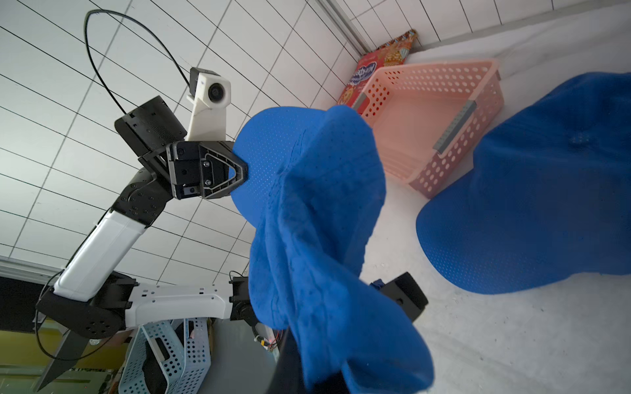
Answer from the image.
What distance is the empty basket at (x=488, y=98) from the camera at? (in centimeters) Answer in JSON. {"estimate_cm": 33.7}
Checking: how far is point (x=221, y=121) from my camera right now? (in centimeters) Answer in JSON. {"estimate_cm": 28.2}
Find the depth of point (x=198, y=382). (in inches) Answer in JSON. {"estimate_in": 28.2}
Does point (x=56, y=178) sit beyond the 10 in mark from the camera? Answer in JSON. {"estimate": true}
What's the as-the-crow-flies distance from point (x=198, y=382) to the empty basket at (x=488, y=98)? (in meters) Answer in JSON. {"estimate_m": 1.017}
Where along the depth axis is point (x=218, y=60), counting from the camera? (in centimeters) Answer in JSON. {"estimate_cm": 61.8}
